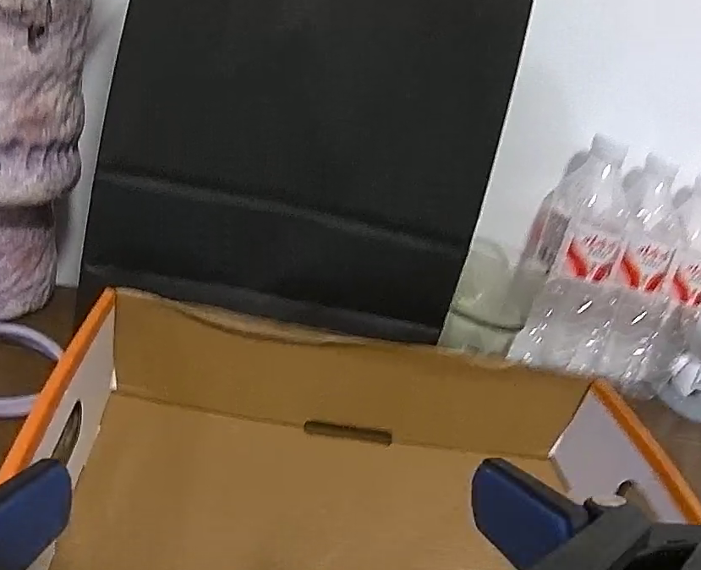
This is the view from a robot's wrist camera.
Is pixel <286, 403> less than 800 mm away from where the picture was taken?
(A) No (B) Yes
B
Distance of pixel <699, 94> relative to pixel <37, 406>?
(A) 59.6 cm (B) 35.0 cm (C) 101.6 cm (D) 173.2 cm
A
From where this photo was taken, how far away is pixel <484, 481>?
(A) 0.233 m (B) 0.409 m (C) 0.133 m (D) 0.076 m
C
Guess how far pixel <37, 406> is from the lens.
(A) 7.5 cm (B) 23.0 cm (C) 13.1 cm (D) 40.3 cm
B
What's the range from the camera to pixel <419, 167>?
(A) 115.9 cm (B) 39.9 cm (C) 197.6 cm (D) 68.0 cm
B
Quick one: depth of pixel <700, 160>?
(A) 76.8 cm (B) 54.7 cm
B
